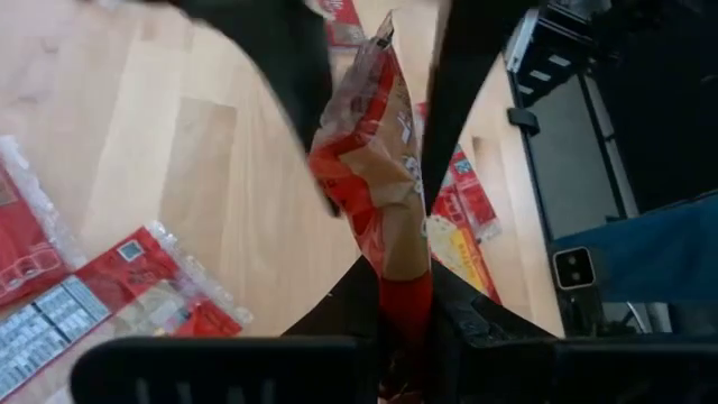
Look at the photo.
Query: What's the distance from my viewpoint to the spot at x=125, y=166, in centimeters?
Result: roughly 28.1 centimeters
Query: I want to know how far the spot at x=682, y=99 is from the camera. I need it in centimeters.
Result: roughly 180.9 centimeters
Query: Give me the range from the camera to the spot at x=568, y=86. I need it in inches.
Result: roughly 86.1 inches
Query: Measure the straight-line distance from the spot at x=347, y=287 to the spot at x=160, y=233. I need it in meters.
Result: roughly 0.244 meters
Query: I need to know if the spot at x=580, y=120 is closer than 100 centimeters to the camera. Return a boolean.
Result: false
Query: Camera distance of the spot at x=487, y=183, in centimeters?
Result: roughly 44.0 centimeters
